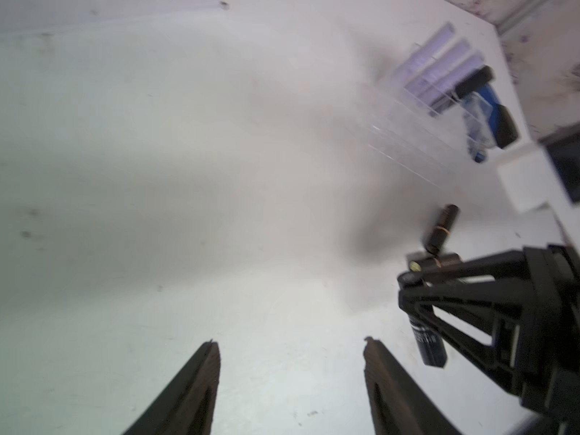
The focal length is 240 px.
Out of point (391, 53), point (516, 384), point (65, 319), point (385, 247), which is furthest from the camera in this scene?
point (391, 53)

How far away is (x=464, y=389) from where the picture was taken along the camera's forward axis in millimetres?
306

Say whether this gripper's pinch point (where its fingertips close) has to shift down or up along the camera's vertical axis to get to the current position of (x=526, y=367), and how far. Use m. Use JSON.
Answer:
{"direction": "down", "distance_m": 0.029}

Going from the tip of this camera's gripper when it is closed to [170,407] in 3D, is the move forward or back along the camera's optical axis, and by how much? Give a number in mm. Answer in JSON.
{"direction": "back", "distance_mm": 32}

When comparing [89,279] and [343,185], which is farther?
[343,185]

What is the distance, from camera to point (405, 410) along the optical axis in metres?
0.065

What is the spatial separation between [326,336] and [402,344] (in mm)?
103

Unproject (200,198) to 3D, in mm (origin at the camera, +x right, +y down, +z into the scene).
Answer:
(-81, -16, 222)

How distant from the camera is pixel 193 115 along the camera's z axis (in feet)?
0.771

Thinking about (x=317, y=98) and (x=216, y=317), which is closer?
(x=216, y=317)

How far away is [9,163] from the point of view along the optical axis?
17.5cm

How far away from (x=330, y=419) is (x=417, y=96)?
367mm

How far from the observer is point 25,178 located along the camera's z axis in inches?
6.97

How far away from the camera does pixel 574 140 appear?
0.360ft

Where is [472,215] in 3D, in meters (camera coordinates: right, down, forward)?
(0.293, -0.003, 0.385)

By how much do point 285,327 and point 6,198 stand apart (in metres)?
0.228

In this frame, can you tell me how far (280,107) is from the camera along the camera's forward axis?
277 mm

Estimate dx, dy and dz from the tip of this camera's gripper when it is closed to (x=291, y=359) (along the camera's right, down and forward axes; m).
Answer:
(0.000, 0.074, 0.131)

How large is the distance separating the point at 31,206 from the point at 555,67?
3.122 ft

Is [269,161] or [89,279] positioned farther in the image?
[269,161]

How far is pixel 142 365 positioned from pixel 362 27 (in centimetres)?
47.2

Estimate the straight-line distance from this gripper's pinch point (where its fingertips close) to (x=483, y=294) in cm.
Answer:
12.8

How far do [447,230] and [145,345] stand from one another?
1.173ft

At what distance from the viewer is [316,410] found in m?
0.227

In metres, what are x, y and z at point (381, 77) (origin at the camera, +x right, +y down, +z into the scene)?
(0.139, -0.198, 0.362)

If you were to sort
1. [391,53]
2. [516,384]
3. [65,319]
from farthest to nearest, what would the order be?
1. [391,53]
2. [65,319]
3. [516,384]

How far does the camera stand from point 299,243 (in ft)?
0.829
